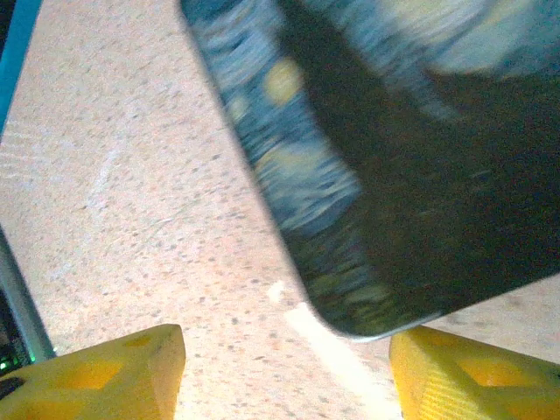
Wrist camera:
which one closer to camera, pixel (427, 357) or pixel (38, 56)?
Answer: pixel (427, 357)
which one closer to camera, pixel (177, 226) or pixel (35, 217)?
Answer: pixel (177, 226)
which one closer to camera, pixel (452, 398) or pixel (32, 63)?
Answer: pixel (452, 398)
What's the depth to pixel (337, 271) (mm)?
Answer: 80 millimeters
